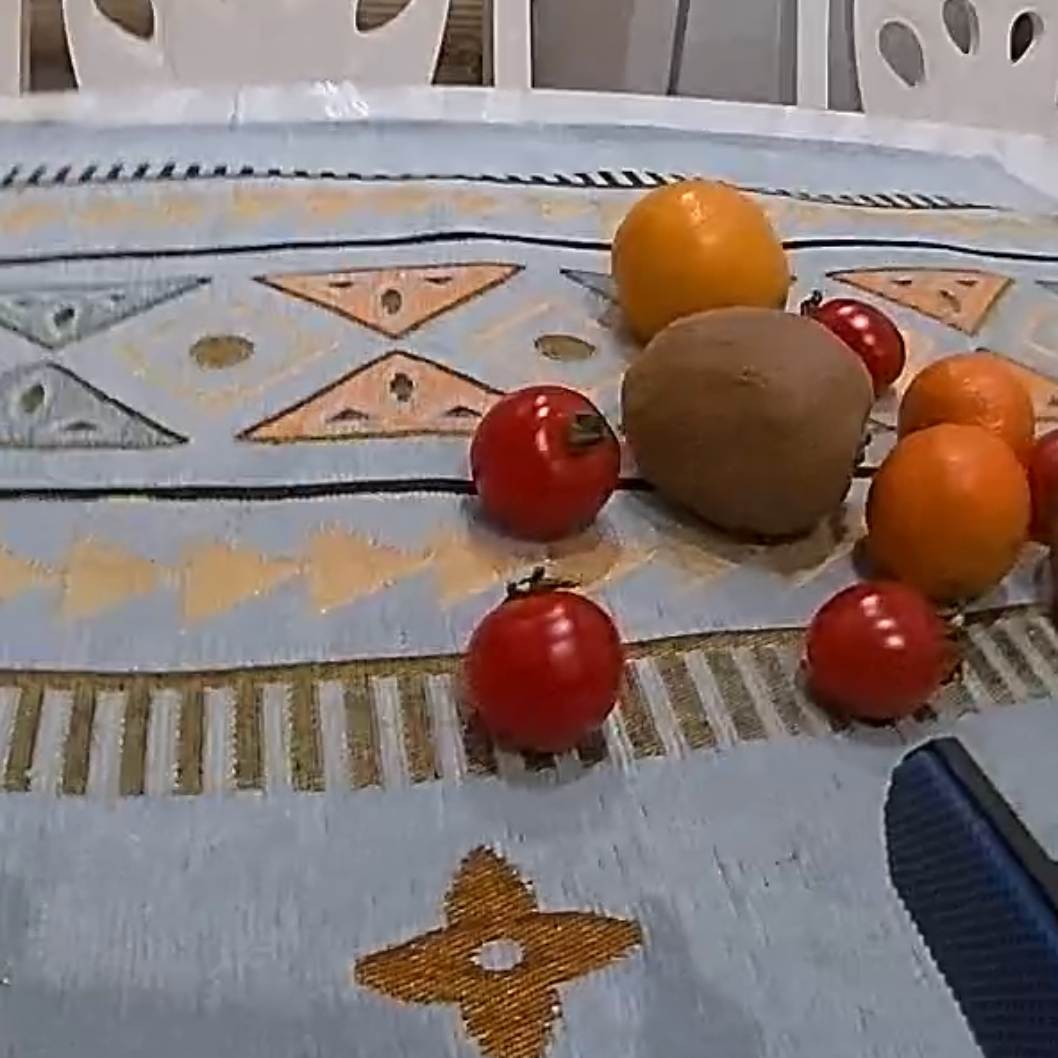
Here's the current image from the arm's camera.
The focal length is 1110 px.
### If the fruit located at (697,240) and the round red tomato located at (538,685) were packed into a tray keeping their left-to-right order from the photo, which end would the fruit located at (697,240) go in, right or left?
right

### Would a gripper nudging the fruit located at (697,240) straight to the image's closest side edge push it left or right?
right

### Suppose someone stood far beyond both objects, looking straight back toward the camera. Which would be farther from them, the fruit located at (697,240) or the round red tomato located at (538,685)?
the round red tomato

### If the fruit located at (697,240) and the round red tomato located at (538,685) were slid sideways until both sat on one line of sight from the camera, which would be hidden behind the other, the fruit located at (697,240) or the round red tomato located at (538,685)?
the fruit

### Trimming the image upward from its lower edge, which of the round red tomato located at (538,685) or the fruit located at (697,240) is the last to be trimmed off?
the fruit

